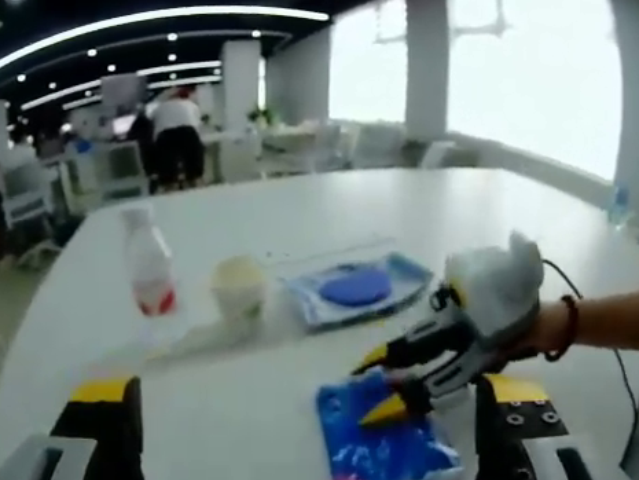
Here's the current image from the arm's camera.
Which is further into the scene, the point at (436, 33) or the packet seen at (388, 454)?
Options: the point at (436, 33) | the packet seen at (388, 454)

the point at (436, 33)

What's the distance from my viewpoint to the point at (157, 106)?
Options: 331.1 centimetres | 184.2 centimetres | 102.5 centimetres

184.2 centimetres

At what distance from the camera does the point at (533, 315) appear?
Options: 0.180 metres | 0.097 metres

0.180 metres

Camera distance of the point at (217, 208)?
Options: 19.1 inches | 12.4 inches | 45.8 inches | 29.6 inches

29.6 inches

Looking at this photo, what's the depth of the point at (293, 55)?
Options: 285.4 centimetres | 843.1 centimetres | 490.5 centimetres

490.5 centimetres

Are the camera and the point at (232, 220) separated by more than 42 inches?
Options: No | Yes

No

